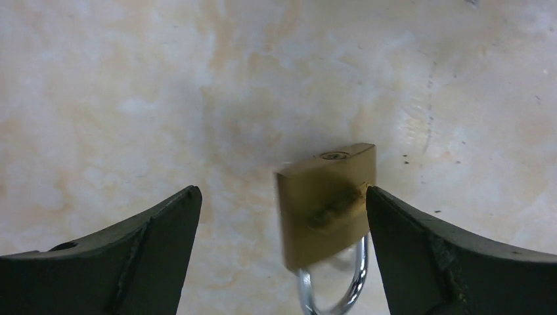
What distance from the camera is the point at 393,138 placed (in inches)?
6.38

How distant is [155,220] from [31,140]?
0.188 m

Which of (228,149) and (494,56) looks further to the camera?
(228,149)

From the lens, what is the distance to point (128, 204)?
8.26 inches

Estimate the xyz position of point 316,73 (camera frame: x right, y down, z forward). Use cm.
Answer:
(1.9, -4.7, 16.0)

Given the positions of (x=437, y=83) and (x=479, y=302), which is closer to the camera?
(x=479, y=302)

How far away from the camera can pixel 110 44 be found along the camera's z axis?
7.03 inches

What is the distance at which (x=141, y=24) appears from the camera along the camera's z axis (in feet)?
0.561

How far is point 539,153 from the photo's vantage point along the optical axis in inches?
5.91

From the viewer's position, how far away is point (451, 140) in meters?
0.157

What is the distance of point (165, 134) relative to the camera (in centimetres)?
18.8

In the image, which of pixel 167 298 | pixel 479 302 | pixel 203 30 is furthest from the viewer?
pixel 203 30

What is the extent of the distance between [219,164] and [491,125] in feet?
0.524

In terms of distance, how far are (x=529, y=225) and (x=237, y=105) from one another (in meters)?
0.184

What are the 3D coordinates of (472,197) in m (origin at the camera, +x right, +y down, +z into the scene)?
(0.110, 0.023, 0.163)

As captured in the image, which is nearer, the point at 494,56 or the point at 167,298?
the point at 167,298

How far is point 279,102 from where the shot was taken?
16.8 centimetres

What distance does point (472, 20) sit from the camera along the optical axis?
140 mm

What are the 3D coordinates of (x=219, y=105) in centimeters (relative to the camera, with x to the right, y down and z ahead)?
(-3.9, -3.2, 17.6)

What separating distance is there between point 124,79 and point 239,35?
83mm

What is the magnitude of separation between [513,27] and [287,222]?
14.5 centimetres

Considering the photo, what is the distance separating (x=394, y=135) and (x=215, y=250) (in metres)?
0.145

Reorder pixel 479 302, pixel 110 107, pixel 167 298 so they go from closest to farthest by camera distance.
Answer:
1. pixel 479 302
2. pixel 167 298
3. pixel 110 107
